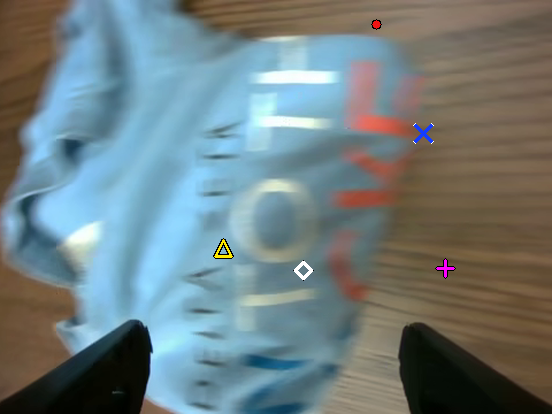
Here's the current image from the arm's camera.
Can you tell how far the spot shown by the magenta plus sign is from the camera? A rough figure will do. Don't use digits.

twenty-one centimetres

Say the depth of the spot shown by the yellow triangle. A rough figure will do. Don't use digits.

seventeen centimetres

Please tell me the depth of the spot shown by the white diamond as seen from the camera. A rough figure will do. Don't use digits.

seventeen centimetres

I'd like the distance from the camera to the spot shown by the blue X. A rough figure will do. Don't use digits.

nineteen centimetres

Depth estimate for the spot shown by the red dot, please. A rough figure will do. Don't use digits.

nineteen centimetres

